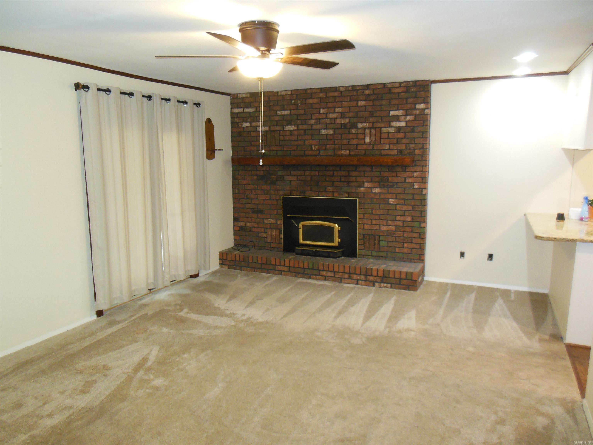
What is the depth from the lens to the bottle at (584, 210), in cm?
431.4
